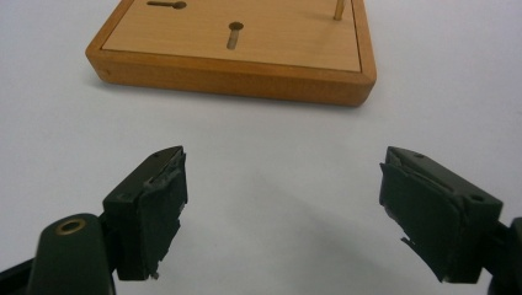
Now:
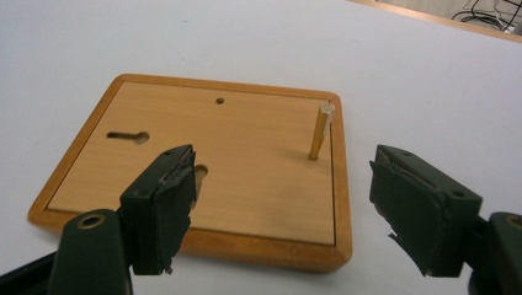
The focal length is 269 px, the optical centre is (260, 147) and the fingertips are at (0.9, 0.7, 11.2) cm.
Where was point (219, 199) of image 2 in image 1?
[255, 43]
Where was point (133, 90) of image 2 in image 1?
out of view
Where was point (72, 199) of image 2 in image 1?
[123, 43]
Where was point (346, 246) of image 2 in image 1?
[371, 72]
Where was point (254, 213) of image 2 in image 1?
[287, 52]
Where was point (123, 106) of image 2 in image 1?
out of view
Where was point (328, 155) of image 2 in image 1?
[350, 17]
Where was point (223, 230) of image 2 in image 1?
[261, 62]
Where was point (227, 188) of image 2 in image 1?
[261, 36]
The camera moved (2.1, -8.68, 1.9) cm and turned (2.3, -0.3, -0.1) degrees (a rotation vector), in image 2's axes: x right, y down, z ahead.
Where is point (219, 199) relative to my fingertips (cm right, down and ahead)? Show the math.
In image 1: (255, 43)
Lens distortion: small
Without the rotation = (255, 43) rotated by (-2.3, 0.3, 0.1) degrees = (257, 55)
Disparity in y = 55 − 199 = -144 px
Pixels from centre = 55 − 147 = -92 px
Depth = (focal length × move down − pixels from centre × move ahead) / disparity = (269 × (-8.68) − (-92) × 1.9) / (-144) = (-2334.92 − (-174.8)) / (-144) = -2160.12 / (-144) = 15.0 cm
Right of the camera = (x − centre x) × depth / focal length = (219 − 260) × 15.0 / 269 = -2.3 cm
Down from the camera = (y − centre y) × depth / focal length = (199 − 147) × 15.0 / 269 = 2.9 cm
Offset = (right, down, depth) − fingertips = (-2.3, 2.9, 15.0) − (0.9, 0.7, 11.2) = (-3.2, 2.2, 3.8) cm
Between the fingers? no
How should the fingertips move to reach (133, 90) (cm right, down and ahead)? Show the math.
In image 1: out of view, so can't triangulate
Estimated depth ≈ 19.8 cm
Right of the camera = (x − centre x) × depth / focal length = (133 − 260) × 19.8 / 269 = -9.3 cm
Down from the camera = (y − centre y) × depth / focal length = (90 − 147) × 19.8 / 269 = -4.2 cm
Offset = (right, down, depth) − fingertips = (-9.3, -4.2, 19.8) − (0.9, 0.7, 11.2) = (-10.2, -4.9, 8.6) cm
Between the fingers? no
